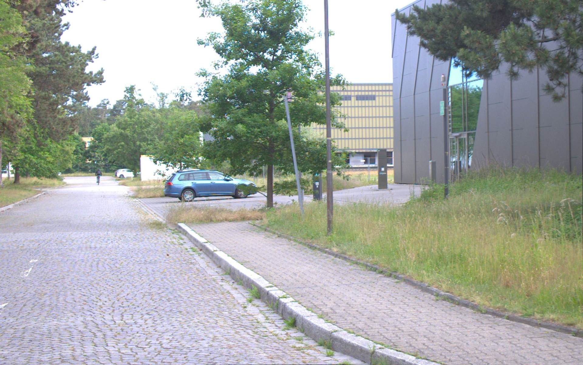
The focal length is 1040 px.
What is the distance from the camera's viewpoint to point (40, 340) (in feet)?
31.0

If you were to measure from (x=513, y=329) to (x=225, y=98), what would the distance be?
64.8 ft

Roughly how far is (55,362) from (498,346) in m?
3.63

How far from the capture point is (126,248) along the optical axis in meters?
20.7

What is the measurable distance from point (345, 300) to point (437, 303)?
103cm

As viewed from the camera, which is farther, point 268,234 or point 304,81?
point 304,81

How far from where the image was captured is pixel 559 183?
108ft

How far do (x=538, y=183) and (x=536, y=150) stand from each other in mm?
8637

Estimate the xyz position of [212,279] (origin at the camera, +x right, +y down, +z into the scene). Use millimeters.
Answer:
(-1155, 1487, 15534)

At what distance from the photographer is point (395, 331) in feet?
31.1

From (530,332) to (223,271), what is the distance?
8.13m

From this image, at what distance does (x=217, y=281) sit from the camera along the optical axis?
49.5 feet

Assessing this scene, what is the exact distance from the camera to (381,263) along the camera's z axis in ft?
46.8

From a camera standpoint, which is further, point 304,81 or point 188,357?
point 304,81

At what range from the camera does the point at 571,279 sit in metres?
9.87

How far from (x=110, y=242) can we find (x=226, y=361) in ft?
46.4

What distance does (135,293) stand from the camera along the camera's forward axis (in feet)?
42.6

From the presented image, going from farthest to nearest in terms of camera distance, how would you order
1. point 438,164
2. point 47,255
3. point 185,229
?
1. point 438,164
2. point 185,229
3. point 47,255

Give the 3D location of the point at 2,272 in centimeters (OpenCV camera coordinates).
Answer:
(-439, 143, 1593)

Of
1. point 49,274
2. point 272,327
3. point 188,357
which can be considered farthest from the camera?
point 49,274

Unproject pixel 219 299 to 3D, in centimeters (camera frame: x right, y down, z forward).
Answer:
(-86, 148, 1287)

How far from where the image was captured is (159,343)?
9340mm

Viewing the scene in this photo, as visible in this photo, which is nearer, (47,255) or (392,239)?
(392,239)
